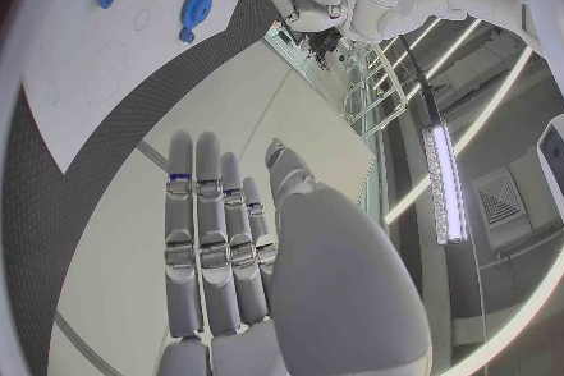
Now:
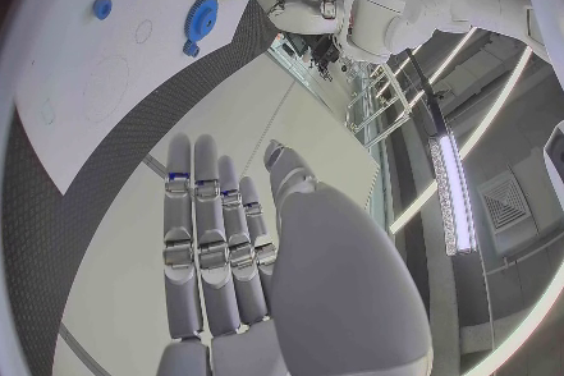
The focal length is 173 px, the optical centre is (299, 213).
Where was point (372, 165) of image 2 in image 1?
[368, 156]
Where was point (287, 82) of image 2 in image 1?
[283, 70]
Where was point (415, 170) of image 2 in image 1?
[410, 163]
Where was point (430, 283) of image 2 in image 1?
[423, 275]
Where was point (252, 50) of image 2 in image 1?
[247, 37]
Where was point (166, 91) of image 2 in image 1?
[162, 76]
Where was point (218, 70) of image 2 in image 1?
[213, 57]
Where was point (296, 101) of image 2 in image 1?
[291, 89]
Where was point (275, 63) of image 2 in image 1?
[271, 50]
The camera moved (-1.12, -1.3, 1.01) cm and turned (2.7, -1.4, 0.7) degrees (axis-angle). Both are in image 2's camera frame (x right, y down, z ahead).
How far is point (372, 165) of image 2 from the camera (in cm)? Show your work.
Match in image 1: (368, 156)
Lens distortion: too large to triangulate
Estimated depth ≈ 152.7 cm
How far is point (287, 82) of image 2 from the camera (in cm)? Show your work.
Match in image 1: (283, 70)
Lens distortion: too large to triangulate
Estimated depth ≈ 110.7 cm
